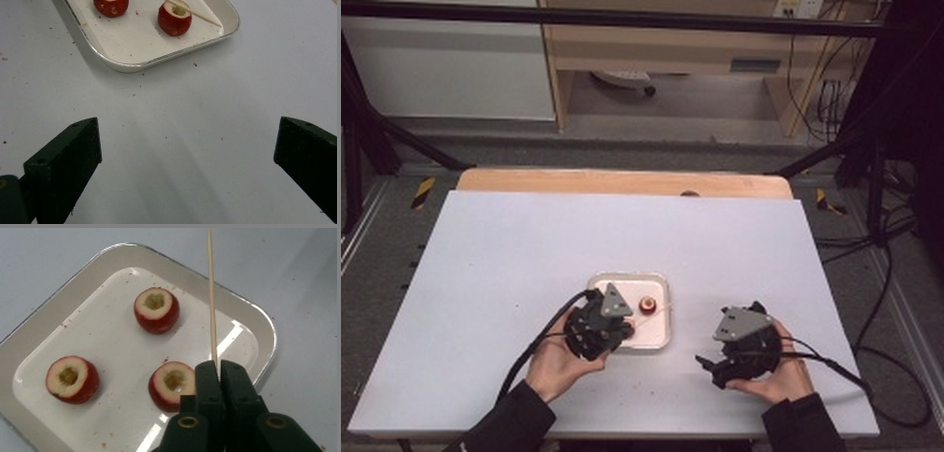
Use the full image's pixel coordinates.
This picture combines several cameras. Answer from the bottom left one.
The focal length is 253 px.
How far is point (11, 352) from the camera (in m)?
0.17
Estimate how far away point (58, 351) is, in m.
0.18
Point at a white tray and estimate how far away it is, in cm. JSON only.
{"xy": [258, 325], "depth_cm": 17.2}
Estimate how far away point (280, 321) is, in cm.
18.4
